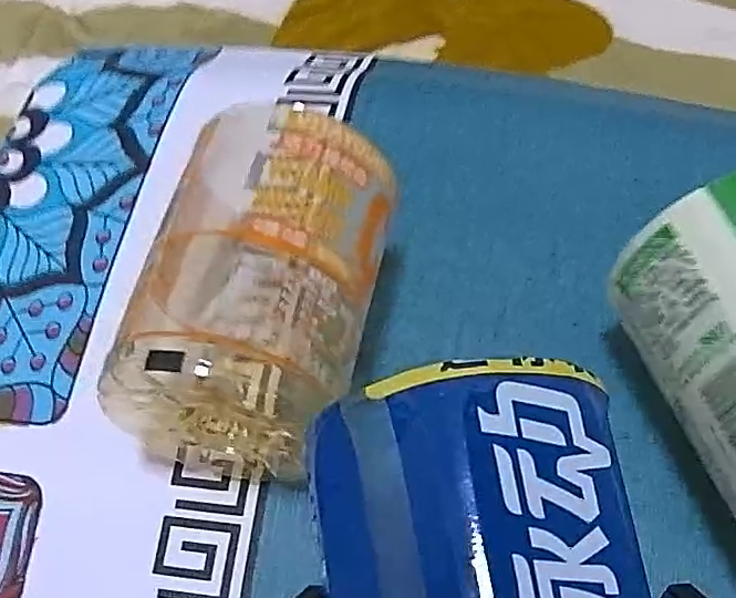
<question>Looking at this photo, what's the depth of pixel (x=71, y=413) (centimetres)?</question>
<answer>23.0 centimetres</answer>
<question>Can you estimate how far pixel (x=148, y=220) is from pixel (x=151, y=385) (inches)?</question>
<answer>4.1 inches</answer>
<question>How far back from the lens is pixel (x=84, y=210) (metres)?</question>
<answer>0.269 metres</answer>
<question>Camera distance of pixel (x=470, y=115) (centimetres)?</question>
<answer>28.1 centimetres</answer>
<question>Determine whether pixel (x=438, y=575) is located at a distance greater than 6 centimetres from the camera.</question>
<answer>yes</answer>
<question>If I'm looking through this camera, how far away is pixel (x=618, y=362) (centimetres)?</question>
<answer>22.6 centimetres</answer>
